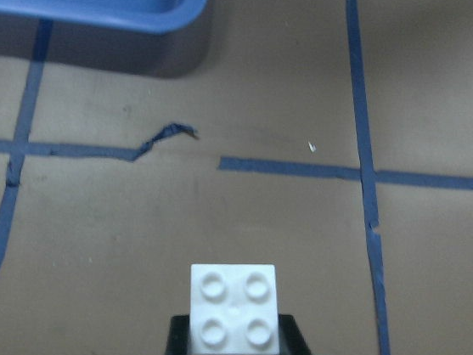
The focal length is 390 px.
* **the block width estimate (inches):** 1.2
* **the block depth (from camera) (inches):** 5.6
